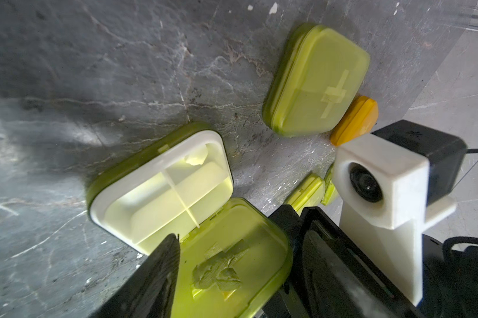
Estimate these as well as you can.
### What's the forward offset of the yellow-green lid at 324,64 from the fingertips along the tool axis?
2.5 inches.

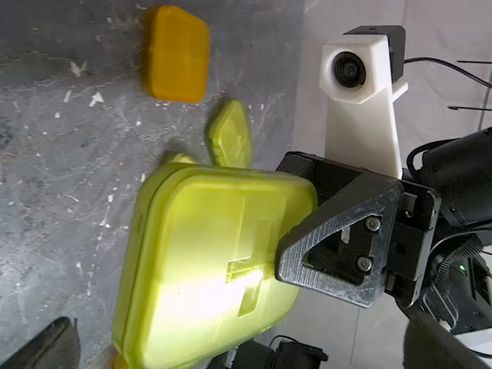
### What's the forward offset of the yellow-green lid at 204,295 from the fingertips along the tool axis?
0.8 inches.

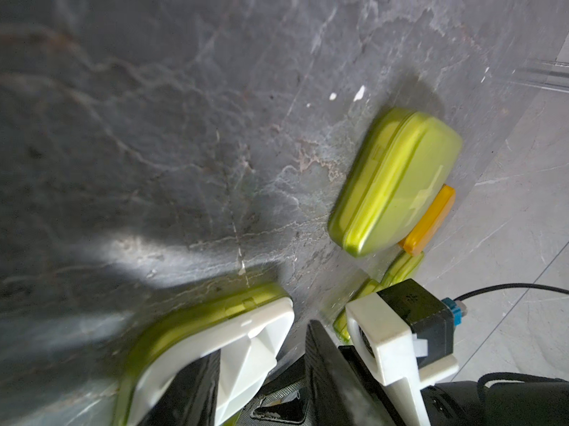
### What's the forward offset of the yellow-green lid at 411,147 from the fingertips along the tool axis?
1.3 inches.

